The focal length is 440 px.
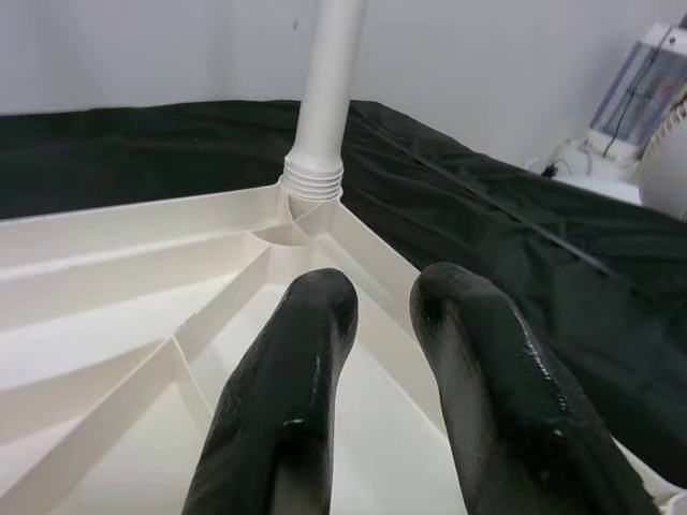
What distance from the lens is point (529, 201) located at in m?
0.528

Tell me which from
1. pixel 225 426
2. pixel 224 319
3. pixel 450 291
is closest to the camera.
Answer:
pixel 225 426

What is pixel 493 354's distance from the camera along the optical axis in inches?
2.54

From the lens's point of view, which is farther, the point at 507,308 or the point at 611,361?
the point at 611,361

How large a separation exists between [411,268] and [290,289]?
0.732 ft

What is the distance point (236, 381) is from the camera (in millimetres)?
67

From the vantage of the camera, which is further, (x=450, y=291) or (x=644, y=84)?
(x=644, y=84)

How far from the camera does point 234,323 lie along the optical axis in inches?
10.23

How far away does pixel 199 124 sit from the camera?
468 mm

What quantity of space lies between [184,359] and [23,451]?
69 mm

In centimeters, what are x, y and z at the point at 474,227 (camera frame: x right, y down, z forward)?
(13.0, -2.8, 44.3)

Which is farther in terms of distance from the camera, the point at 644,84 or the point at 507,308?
the point at 644,84

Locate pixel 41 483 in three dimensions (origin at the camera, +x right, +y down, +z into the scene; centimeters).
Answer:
(-11.1, 8.3, 15.9)

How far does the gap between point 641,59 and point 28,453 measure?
1.324 m

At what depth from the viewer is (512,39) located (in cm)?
82.9

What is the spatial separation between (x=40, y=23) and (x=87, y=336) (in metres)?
0.301

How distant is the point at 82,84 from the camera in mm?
408

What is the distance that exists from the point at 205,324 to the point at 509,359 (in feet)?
0.662

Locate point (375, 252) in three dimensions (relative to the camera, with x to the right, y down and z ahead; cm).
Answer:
(2.2, -0.2, 33.0)

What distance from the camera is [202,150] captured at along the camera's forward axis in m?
0.426

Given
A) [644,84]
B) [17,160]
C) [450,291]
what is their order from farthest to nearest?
[644,84]
[17,160]
[450,291]

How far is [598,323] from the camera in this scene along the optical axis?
1.173ft

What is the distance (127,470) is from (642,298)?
432 mm
